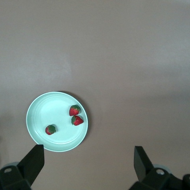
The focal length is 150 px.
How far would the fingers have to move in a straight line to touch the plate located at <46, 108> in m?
0.370
